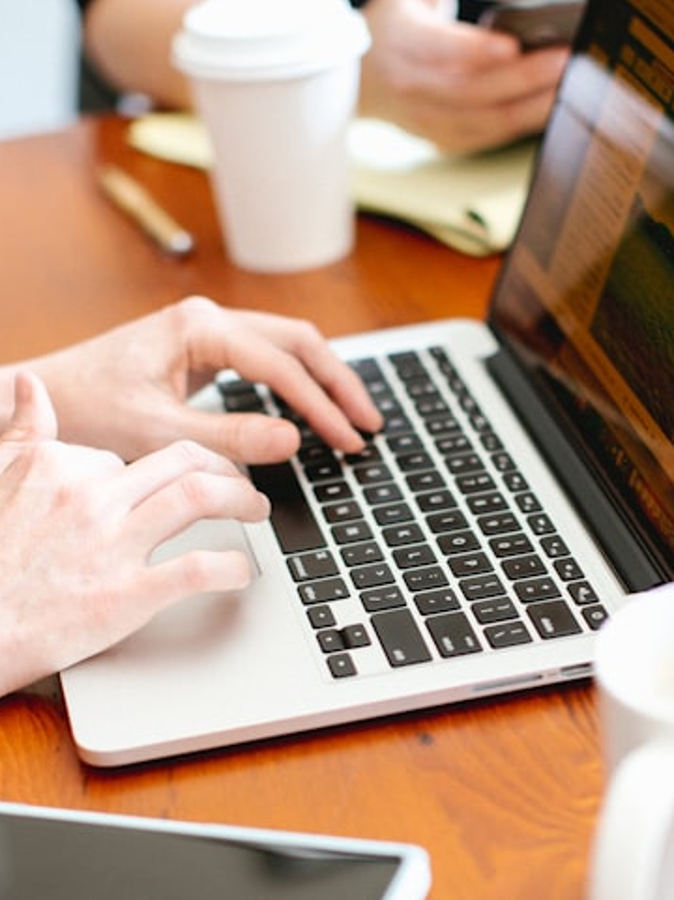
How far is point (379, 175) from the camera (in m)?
1.270
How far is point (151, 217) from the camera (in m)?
1.271
